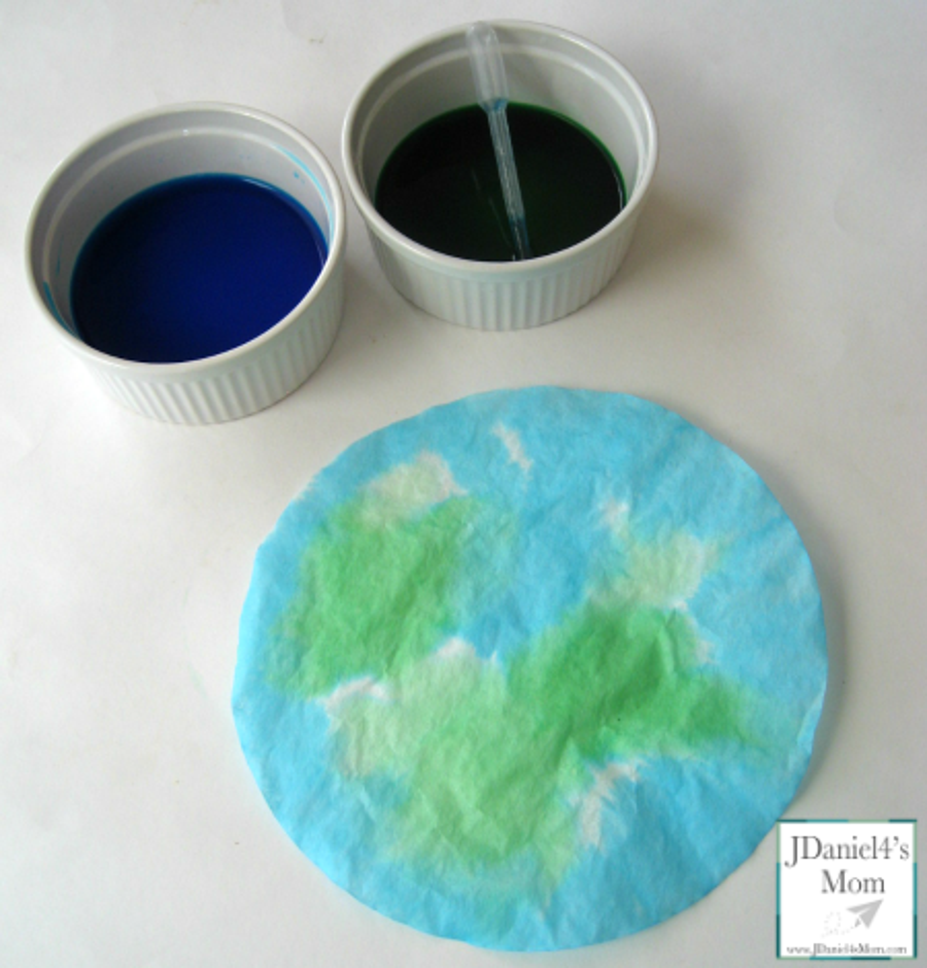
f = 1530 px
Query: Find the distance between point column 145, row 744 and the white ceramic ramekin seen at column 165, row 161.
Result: 19.7 cm
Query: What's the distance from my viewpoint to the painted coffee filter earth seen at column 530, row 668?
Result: 49.7 cm
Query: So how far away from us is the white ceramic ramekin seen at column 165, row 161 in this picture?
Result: 52.5 cm
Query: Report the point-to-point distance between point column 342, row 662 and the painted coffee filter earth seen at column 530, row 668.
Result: 6.1 cm
